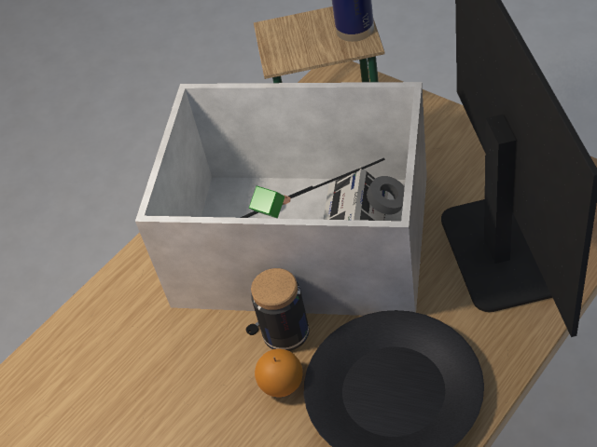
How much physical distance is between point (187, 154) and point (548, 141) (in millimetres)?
650

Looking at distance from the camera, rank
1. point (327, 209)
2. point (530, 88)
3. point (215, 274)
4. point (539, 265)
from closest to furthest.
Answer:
1. point (530, 88)
2. point (539, 265)
3. point (215, 274)
4. point (327, 209)

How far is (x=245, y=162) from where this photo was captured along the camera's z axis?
1.699 meters

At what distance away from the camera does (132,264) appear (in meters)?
1.638

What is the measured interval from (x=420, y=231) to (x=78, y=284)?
4.410 ft

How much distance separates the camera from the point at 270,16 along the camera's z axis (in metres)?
3.274

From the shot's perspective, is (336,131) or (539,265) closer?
(539,265)

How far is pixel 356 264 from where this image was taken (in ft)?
4.604

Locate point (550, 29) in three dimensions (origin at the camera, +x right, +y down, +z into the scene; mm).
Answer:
(801, -617, 3031)

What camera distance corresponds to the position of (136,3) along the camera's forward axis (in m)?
3.431

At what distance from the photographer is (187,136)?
1595mm

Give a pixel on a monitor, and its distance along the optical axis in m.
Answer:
(520,175), 1.347 m

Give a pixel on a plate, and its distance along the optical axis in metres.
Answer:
(394, 383), 1.413 metres

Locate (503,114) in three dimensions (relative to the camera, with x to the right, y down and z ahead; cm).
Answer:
(29.1, -15.6, 135.9)

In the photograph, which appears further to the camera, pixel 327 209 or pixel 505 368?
pixel 327 209

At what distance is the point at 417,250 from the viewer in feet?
4.898

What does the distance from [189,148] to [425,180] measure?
1.341 ft

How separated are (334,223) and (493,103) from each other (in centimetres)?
29.8

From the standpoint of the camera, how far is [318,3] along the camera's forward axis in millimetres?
3284
